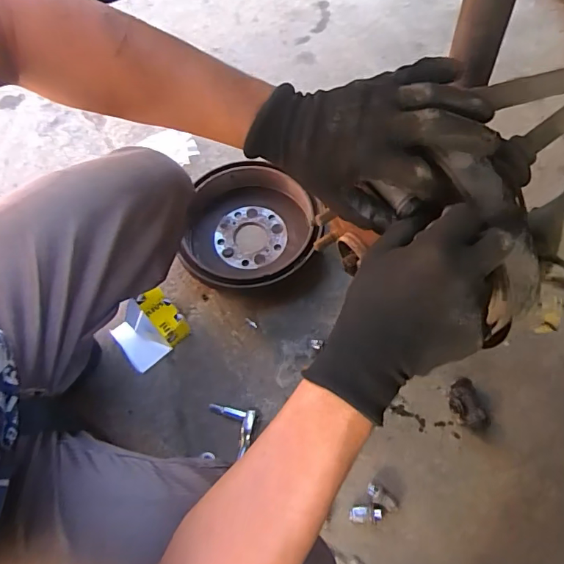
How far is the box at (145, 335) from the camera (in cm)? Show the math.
Edge pixels: (121, 350), (175, 305)
True span ≈ 11.9 cm
Apparent span = √((175 - 121)² + (350 - 305)²) = 70 px
Focal length ≈ 460 px
Distance = focal length · true span / apparent span = 460 · 11.9 / 70 = 78.2 cm
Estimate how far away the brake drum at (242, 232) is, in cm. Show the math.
Edge pixels: (185, 231), (323, 231)
True span ≈ 25.6 cm
Apparent span = 323 - 185 = 138 px
Distance = focal length · true span / apparent span = 460 · 25.6 / 138 = 85.3 cm
